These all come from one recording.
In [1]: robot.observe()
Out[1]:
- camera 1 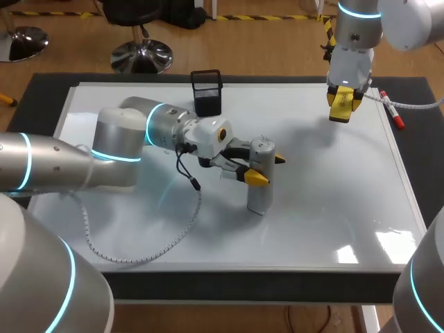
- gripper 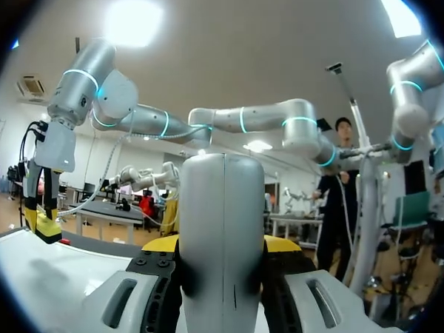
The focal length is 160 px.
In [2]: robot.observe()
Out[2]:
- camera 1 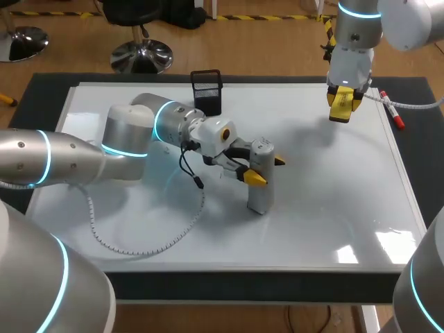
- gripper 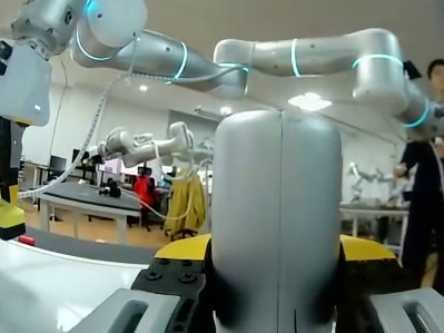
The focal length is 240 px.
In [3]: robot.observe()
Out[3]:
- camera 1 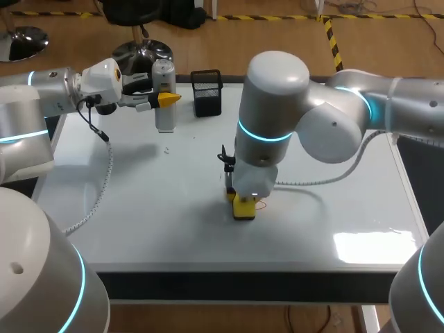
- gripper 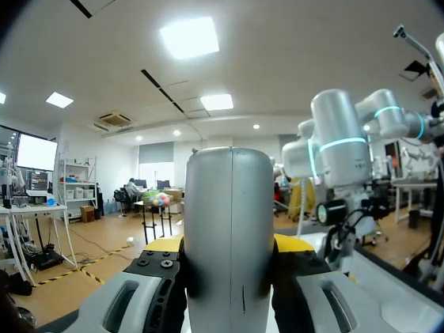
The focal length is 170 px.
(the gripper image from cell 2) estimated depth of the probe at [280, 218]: 0.07m
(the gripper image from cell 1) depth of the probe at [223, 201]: 0.07m
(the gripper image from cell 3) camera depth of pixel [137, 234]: 2.77m
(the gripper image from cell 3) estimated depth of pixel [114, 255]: 1.74m
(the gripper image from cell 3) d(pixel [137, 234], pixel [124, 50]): 3.09m
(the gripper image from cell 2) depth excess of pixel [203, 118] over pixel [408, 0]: 3.94m
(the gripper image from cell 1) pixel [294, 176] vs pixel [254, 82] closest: pixel [254, 82]
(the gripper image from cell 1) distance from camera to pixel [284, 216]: 3.08m
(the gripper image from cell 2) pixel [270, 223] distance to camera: 0.07m
